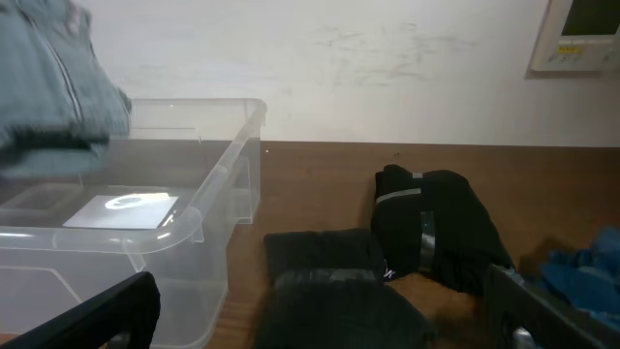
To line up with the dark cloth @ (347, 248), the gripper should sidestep right.
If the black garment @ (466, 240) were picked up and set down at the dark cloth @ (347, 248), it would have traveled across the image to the left.
